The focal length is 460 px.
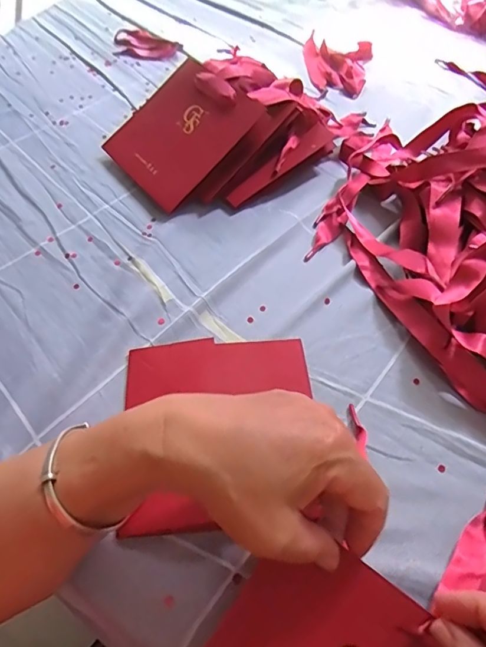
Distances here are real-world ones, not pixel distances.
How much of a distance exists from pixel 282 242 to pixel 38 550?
32.5 cm

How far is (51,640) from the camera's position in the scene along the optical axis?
0.991 metres

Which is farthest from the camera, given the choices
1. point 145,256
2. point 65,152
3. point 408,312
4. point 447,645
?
point 65,152

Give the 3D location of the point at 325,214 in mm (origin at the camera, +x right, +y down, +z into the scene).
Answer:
(87, -115, 484)

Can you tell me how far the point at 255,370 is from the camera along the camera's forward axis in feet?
1.161

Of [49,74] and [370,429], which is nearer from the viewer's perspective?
[370,429]

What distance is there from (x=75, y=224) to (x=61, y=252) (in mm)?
37

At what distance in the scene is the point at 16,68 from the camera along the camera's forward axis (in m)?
0.679

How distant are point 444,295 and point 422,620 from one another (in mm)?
228

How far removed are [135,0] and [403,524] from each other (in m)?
1.033

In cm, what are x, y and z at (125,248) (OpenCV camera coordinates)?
(-11.2, -7.2, 44.1)

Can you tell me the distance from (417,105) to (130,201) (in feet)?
1.418

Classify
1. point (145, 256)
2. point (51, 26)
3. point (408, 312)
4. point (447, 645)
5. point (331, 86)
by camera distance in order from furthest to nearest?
point (51, 26) > point (331, 86) > point (145, 256) > point (408, 312) > point (447, 645)

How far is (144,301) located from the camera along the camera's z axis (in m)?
0.397

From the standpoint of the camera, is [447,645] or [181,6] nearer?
[447,645]

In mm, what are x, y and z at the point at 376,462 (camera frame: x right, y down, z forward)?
(94, 98, 324)

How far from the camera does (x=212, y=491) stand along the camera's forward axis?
20.6 cm

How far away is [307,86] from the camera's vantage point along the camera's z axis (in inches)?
25.84

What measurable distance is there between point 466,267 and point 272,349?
16.7 cm

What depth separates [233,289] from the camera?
41.1cm

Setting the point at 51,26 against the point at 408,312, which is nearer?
the point at 408,312

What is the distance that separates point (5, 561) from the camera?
0.774ft

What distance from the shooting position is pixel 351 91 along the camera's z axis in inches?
26.12
